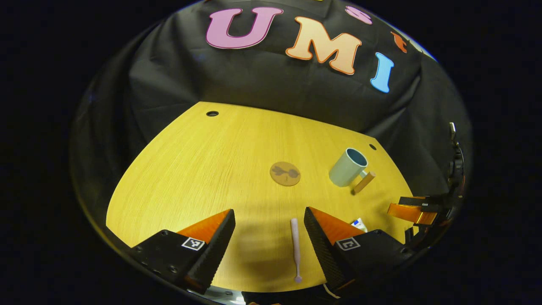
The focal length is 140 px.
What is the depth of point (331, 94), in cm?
55.8
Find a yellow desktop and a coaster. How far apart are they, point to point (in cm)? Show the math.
Yellow desktop: at (220, 170), depth ≈ 31.1 cm
Coaster: at (285, 173), depth ≈ 33.9 cm
Offset in the image plane ≈ 15.9 cm
Depth offset = 33.9 − 31.1 = 2.8 cm
Total distance = √(offset in the image plane² + depth offset²) = √(15.9² + 2.8²) = 16.1 cm
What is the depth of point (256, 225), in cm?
22.5
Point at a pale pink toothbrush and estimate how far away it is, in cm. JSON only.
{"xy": [295, 248], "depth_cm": 19.4}
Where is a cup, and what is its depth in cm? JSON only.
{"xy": [347, 166], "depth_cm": 29.7}
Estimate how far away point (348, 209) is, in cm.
28.4
